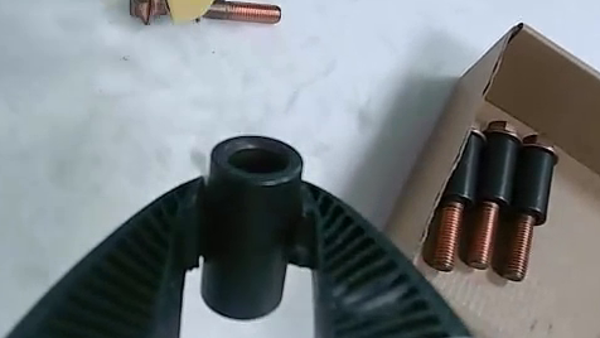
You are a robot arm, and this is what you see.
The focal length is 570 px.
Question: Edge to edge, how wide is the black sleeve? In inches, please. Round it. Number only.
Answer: 1

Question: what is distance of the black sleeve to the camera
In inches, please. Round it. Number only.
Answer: 5

